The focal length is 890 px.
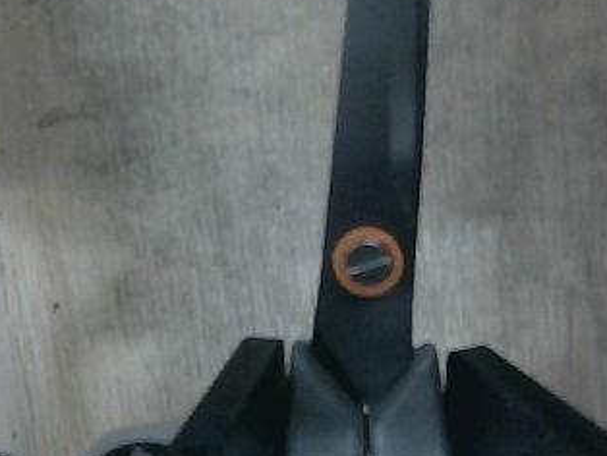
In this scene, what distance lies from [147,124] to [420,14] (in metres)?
0.08

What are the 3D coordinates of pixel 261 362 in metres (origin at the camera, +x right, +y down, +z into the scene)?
(-0.006, 0.020, 0.136)

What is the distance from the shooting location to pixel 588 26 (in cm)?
18.6

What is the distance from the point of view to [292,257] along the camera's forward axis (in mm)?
194

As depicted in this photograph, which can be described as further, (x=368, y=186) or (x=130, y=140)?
(x=130, y=140)

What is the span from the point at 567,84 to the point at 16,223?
0.398ft

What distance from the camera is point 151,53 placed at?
186mm

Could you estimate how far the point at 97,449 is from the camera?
109 mm

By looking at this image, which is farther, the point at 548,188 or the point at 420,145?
the point at 548,188

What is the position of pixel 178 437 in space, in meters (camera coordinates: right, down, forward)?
(-0.015, 0.025, 0.111)

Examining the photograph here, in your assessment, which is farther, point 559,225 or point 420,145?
point 559,225

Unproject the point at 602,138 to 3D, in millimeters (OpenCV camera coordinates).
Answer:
(64, -19, 190)

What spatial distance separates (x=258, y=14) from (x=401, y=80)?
0.06m

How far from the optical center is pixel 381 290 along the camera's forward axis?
0.14m

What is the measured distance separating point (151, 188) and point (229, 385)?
7.3cm

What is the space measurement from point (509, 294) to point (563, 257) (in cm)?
1.4

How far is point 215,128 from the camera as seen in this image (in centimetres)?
18.9

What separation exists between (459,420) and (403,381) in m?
0.01

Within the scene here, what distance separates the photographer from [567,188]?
0.629ft

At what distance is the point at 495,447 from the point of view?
0.13m

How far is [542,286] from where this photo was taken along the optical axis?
0.20 m
